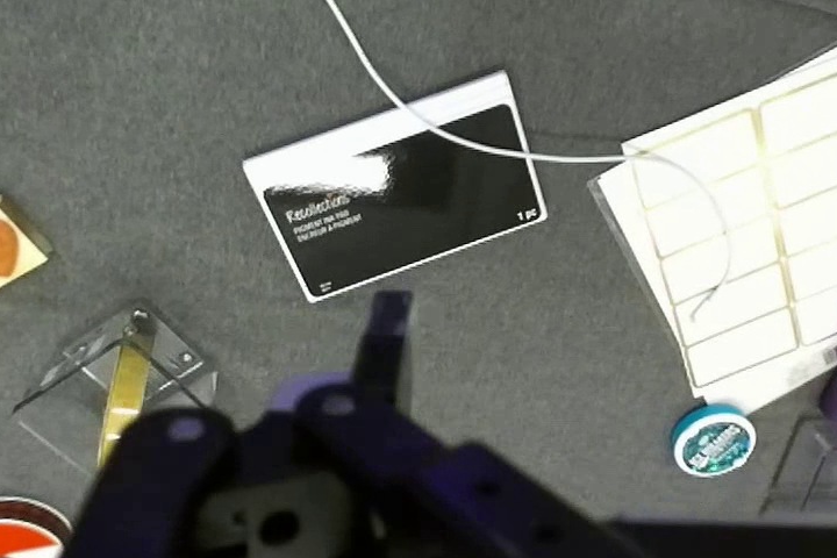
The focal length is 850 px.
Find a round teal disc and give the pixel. (714,442)
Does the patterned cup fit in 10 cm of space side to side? I can't see the patterned cup here.
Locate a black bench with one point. I can't tell, because I don't see any black bench.
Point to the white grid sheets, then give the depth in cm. (773,221), 70.8 cm
